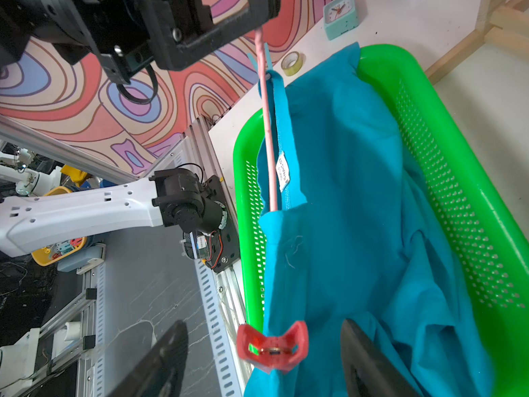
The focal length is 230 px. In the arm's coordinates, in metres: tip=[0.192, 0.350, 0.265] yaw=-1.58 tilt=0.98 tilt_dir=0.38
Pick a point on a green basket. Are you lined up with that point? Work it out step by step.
Green basket: pixel (513, 246)
Spot straight below the gripper: (300, 329)
Error right in the image ≈ 0.132 m
Error up in the image ≈ 0.052 m
Image right, in the arm's axes = (cos(yaw), sin(yaw)) = (cos(-1.58), sin(-1.58)) = (-0.009, -1.000)
Image up, in the arm's axes = (-sin(yaw), cos(yaw)) = (1.000, -0.009)
Move = error right × image right + error up × image up = 0.132 × (-0.009, -1.000) + 0.052 × (1.000, -0.009) = (0.051, -0.132) m
Target = tip + move = (0.192, 0.350) + (0.051, -0.132) = (0.243, 0.218) m
Distance to move = √(0.051² + (-0.132)²) = 0.142 m
Lined up (within 0.02 m)? 0.142 ≥ 0.02, so no
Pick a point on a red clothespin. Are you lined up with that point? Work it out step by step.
Red clothespin: pixel (272, 347)
Spot straight below the gripper: (300, 329)
Error right in the image ≈ -0.016 m
Error up in the image ≈ -0.008 m
Image right, in the arm's axes = (cos(yaw), sin(yaw)) = (cos(-1.58), sin(-1.58)) = (-0.009, -1.000)
Image up, in the arm's axes = (-sin(yaw), cos(yaw)) = (1.000, -0.009)
Move = error right × image right + error up × image up = -0.016 × (-0.009, -1.000) + (-0.008) × (1.000, -0.009) = (-0.008, 0.016) m
Target = tip + move = (0.192, 0.350) + (-0.008, 0.016) = (0.184, 0.366) m
Distance to move = √((-0.008)² + 0.016²) = 0.018 m
Lined up (within 0.02 m)? 0.018 < 0.02, so yes
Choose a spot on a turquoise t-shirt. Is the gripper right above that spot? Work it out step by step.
Turquoise t-shirt: pixel (355, 210)
Spot straight below the gripper: (300, 329)
Error right in the image ≈ 0.016 m
Error up in the image ≈ 0.116 m
Image right, in the arm's axes = (cos(yaw), sin(yaw)) = (cos(-1.58), sin(-1.58)) = (-0.009, -1.000)
Image up, in the arm's axes = (-sin(yaw), cos(yaw)) = (1.000, -0.009)
Move = error right × image right + error up × image up = 0.016 × (-0.009, -1.000) + 0.116 × (1.000, -0.009) = (0.116, -0.017) m
Target = tip + move = (0.192, 0.350) + (0.116, -0.017) = (0.308, 0.333) m
Distance to move = √(0.116² + (-0.017)²) = 0.117 m
Lined up (within 0.02 m)? 0.117 ≥ 0.02, so no
